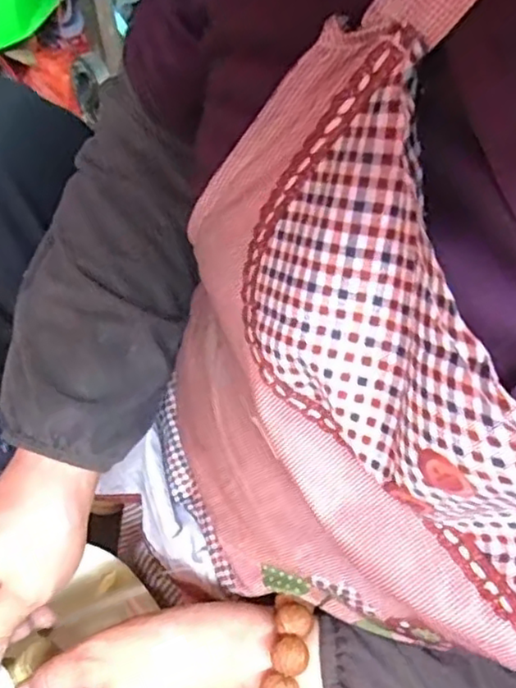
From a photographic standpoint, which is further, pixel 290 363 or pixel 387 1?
pixel 290 363

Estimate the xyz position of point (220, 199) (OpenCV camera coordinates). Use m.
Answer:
(-0.016, -0.051, 0.254)

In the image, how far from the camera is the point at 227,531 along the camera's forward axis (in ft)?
1.10

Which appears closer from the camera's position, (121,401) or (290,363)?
(290,363)

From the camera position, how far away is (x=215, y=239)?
0.864 feet

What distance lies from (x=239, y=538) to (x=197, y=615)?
0.152 ft

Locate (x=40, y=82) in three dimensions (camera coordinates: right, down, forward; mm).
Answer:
(-365, -422, 1117)

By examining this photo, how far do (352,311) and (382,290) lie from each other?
1.1cm

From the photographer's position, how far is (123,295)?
383mm

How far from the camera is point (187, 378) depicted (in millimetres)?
372

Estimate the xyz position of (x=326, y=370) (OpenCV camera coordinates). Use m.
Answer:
(0.020, 0.010, 0.217)

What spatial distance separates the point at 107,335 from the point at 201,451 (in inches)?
3.45

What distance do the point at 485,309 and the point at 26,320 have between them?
0.27m

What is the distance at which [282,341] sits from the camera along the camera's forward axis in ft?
0.74

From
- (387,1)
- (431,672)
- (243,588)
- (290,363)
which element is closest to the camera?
(387,1)

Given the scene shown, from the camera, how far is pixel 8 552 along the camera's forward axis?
32.7 cm

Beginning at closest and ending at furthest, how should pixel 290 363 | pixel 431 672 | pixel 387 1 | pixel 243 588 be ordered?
pixel 387 1 → pixel 290 363 → pixel 431 672 → pixel 243 588

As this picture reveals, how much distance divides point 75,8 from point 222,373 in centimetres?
95.4

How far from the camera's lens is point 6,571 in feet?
1.07

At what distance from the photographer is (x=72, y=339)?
36.8 cm

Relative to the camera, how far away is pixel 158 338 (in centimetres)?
38.8

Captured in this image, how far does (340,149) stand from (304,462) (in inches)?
4.26
